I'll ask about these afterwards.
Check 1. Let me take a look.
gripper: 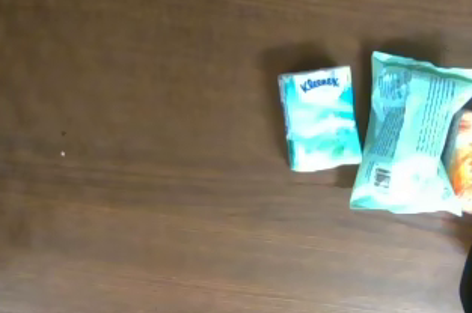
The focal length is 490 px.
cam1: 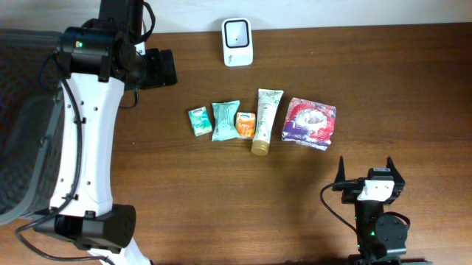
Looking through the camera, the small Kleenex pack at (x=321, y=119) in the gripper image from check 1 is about 14.4 inches away.
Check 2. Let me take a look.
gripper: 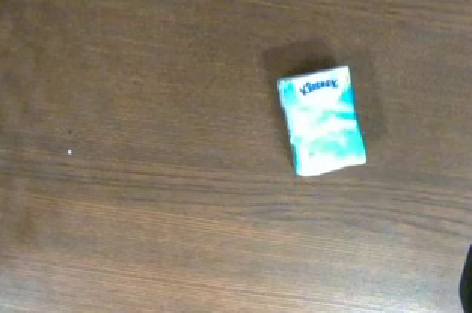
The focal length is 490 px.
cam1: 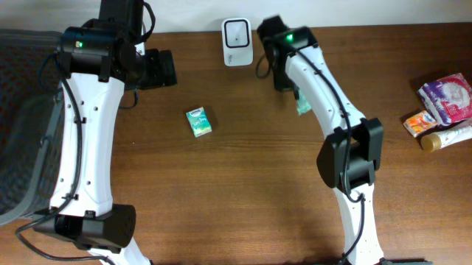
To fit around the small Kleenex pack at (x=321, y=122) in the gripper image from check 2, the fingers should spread 2.1 inches.
